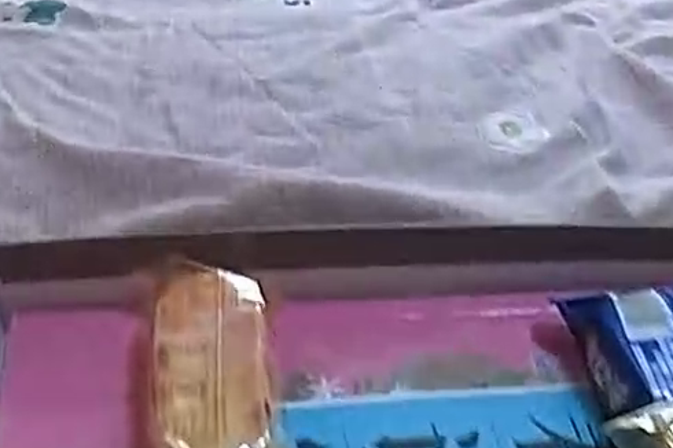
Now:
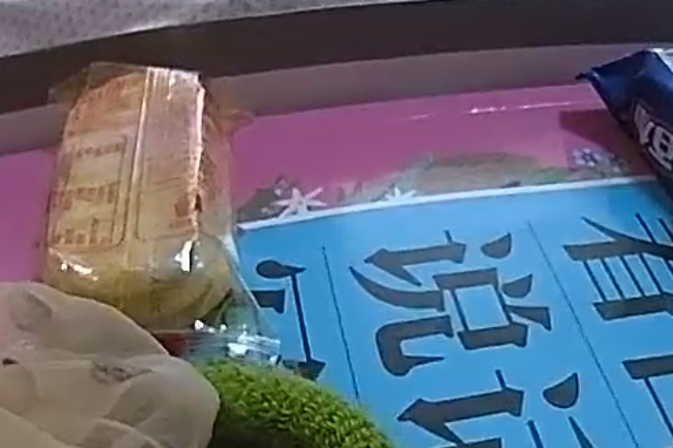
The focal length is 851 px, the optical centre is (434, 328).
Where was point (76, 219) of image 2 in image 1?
[177, 409]
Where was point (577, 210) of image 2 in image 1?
[528, 412]
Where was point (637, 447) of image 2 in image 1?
out of view
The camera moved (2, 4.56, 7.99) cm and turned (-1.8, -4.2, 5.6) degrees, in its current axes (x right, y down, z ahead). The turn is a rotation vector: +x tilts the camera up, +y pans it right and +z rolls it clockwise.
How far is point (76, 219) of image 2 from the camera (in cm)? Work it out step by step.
In image 1: (177, 409)
Lens distortion: too large to triangulate
Estimated depth ≈ 16.7 cm
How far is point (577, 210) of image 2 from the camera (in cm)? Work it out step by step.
In image 1: (528, 412)
Lens distortion: small
Corrected for the turn = (528, 412) rotated by (1.8, 4.2, -5.6) degrees = (598, 373)
Parallax in y = 373 − 210 = 163 px
Pixels from centre = 373 − 328 = 45 px
Depth = (focal length × move down − pixels from centre × move ahead) / parallax = (851 × 4.56 − 45 × 7.99) / 163 = (3880.56 − 359.55) / 163 = 3521.01 / 163 = 21.6 cm
